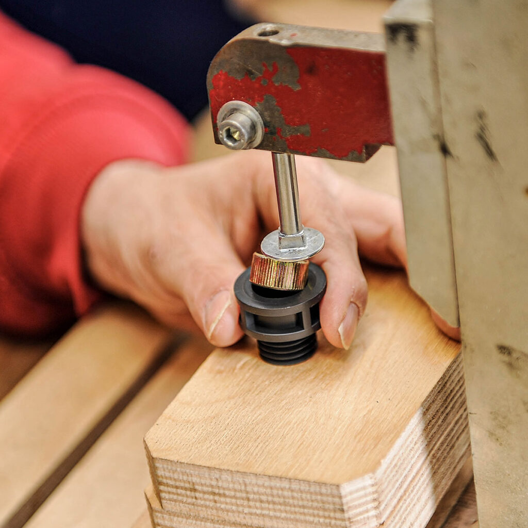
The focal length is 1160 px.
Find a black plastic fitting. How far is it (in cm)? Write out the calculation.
Pixel: (282, 317)
Edges: (245, 270), (312, 354)
Size in pixels = sqrt((312 - 245)**2 + (354 - 270)**2) = 107 px
Physical size ~ 4.1 cm
Distance from the camera = focal length * physical size / size in pixels = 1160 * 4.1 / 107 = 44.4 cm
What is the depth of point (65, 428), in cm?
50.6
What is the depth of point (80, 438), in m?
0.50
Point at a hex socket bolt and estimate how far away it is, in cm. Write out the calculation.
Pixel: (239, 126)
Edges: (225, 104), (254, 147)
Size in pixels = sqrt((254 - 225)**2 + (147 - 104)**2) = 52 px
Physical size ~ 1.7 cm
Distance from the camera = focal length * physical size / size in pixels = 1160 * 1.7 / 52 = 37.9 cm
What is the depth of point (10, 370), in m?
0.62
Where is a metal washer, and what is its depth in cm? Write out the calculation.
Pixel: (293, 251)
Edges: (260, 249), (324, 243)
Size in pixels = sqrt((324 - 260)**2 + (249 - 243)**2) = 64 px
Physical size ~ 2.3 cm
Distance from the camera = focal length * physical size / size in pixels = 1160 * 2.3 / 64 = 41.7 cm
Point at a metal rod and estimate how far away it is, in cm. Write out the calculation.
Pixel: (287, 193)
Edges: (282, 152), (292, 233)
Size in pixels = sqrt((292 - 282)**2 + (233 - 152)**2) = 82 px
Physical size ~ 2.8 cm
Distance from the camera = focal length * physical size / size in pixels = 1160 * 2.8 / 82 = 39.6 cm
